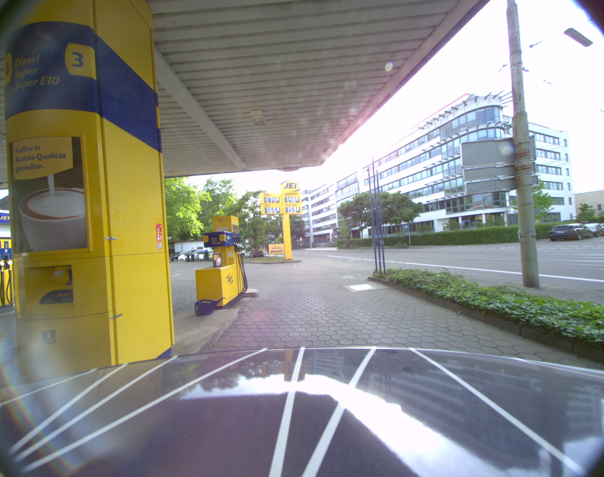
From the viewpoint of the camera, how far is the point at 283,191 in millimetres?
20833

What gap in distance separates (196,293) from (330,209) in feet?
222

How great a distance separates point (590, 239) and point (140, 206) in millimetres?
34420

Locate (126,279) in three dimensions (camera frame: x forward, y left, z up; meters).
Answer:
(2.18, 1.82, -0.40)

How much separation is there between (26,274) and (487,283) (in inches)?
416

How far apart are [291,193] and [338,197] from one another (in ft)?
149

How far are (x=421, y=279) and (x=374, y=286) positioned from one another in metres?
1.71

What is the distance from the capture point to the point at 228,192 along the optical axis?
5951cm

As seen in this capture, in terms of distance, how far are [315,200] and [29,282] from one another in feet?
261

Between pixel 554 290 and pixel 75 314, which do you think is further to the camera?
pixel 554 290

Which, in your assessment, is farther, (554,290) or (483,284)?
(483,284)

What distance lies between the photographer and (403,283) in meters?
6.33

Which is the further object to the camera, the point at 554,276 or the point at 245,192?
the point at 245,192

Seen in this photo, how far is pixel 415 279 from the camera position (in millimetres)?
6043

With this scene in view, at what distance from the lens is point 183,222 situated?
3940cm

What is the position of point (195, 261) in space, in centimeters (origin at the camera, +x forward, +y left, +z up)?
(2753, 1402, -270)

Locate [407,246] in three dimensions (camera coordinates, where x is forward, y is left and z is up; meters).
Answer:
(29.26, -14.39, -0.73)

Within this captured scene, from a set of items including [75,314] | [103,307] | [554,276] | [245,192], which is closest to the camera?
[75,314]

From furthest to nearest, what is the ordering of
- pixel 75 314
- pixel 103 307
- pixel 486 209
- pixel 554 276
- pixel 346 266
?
pixel 486 209 → pixel 346 266 → pixel 554 276 → pixel 103 307 → pixel 75 314

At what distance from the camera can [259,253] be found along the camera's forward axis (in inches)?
1137

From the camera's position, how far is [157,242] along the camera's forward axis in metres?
2.64

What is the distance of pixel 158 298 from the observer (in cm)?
259

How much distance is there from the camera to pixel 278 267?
17.5 meters
